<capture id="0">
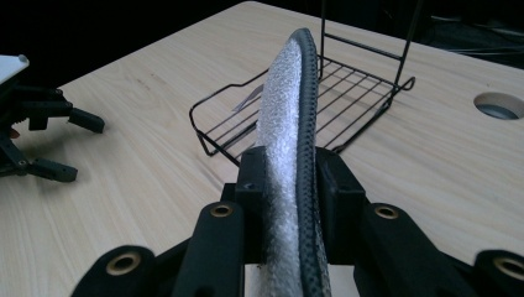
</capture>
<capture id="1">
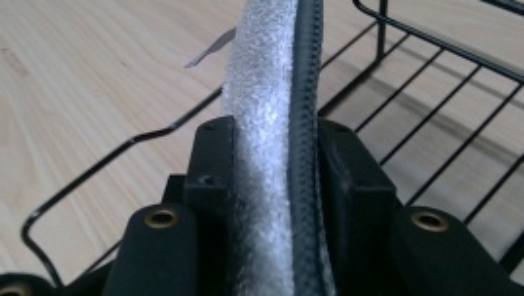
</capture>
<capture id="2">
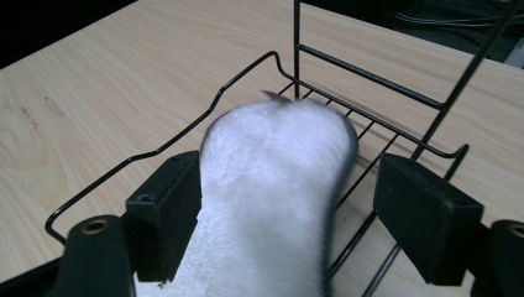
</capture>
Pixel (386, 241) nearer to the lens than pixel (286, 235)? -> nope
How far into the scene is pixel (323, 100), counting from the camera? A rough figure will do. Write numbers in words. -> twenty-five centimetres
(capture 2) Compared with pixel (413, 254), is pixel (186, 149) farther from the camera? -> yep
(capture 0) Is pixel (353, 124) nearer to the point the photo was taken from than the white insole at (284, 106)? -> nope
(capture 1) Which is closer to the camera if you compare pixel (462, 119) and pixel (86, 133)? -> pixel (462, 119)
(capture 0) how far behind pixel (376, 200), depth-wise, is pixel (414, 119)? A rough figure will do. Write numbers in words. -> six centimetres
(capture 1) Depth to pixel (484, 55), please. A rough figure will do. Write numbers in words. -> twenty-three centimetres
